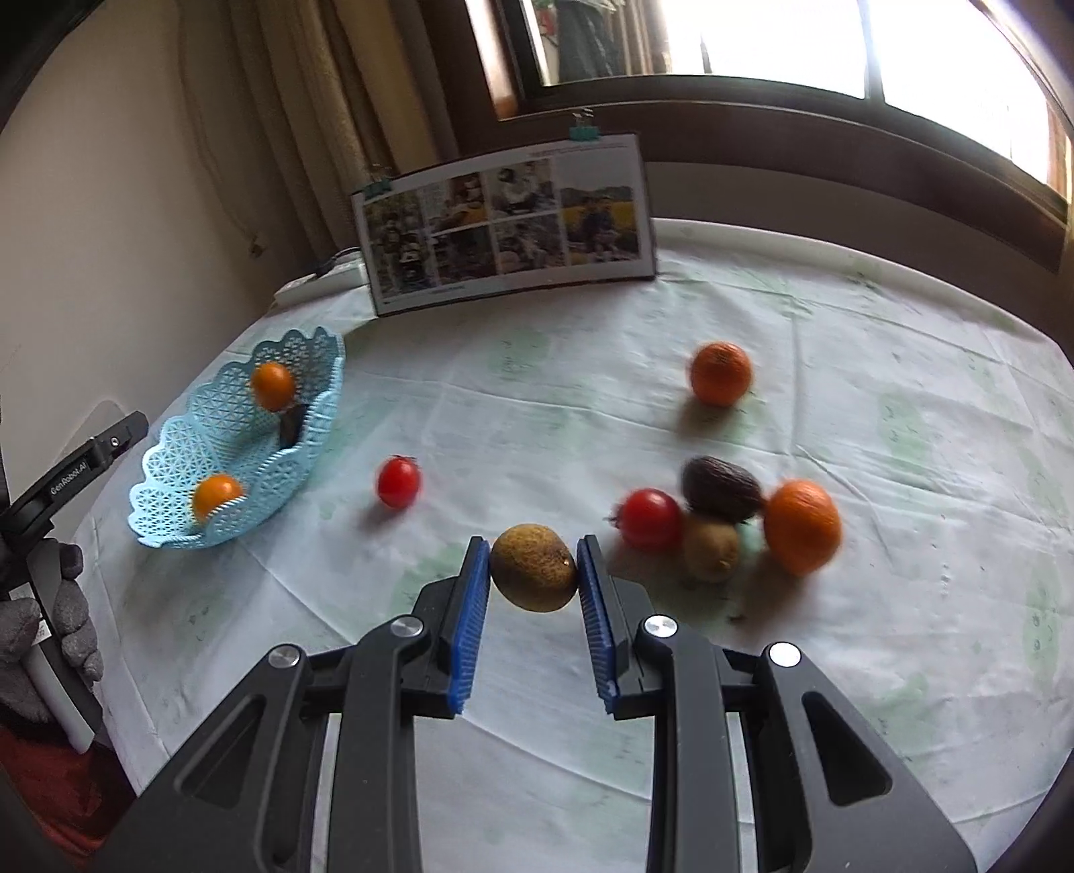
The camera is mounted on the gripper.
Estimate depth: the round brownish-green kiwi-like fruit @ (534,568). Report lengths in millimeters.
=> approximately 110 millimeters
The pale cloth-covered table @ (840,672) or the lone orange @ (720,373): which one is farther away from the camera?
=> the lone orange
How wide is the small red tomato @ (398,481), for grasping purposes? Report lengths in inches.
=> approximately 1.0 inches
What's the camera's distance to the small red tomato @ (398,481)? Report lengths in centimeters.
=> approximately 20.9 centimeters
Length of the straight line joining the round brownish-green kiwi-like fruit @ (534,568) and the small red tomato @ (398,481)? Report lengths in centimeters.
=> approximately 12.2 centimeters
